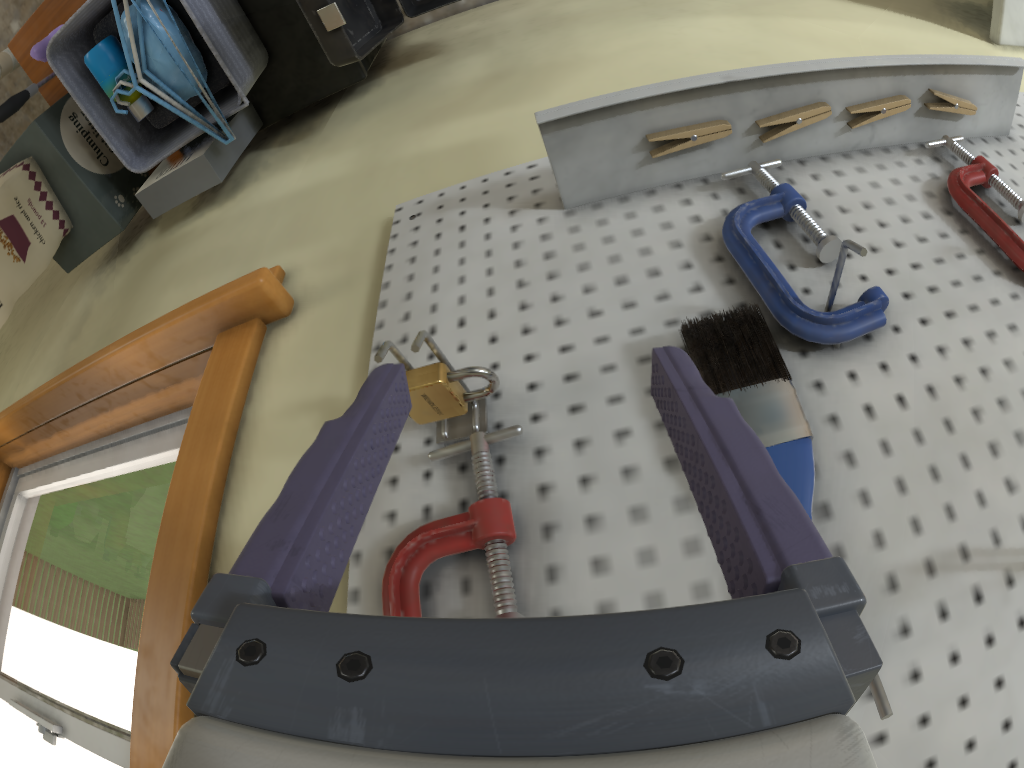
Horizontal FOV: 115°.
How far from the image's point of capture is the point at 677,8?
30.61 inches

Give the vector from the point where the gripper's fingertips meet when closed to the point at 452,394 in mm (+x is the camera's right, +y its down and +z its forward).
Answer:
(-40, 8, 129)

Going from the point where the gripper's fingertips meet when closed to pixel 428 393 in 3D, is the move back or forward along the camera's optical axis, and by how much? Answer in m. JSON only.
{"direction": "forward", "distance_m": 0.126}

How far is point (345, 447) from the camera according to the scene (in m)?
0.12

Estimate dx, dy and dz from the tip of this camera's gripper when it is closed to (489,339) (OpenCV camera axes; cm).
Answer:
(-2.2, -3.1, 20.9)

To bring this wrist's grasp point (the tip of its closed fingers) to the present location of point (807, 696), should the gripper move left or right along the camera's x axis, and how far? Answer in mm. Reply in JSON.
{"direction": "right", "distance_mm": 27}

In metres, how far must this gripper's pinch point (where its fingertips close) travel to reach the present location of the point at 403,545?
0.16

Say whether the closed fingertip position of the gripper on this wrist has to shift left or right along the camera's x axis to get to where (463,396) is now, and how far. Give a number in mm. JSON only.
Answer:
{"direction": "left", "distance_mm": 35}

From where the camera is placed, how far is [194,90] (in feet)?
2.29

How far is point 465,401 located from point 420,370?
0.118 ft

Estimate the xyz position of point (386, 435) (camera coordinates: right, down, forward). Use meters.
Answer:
(-0.036, 0.015, 0.144)

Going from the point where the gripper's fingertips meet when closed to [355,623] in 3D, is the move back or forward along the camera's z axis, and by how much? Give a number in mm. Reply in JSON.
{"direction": "back", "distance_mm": 108}

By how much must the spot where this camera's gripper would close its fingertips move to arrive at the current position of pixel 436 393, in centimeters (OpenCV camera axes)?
(-4.9, 0.8, 12.6)

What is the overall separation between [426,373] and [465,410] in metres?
0.04

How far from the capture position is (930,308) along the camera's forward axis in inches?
10.71

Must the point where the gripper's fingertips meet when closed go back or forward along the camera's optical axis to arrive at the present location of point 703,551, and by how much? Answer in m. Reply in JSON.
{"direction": "forward", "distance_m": 0.078}

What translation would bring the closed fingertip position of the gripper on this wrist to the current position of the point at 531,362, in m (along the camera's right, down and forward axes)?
(0.008, -0.013, 0.185)

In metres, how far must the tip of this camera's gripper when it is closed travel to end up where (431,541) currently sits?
0.15

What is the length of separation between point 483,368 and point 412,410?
0.05 meters

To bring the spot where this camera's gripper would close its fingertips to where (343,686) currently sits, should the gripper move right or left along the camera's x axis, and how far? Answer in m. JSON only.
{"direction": "left", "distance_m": 0.025}
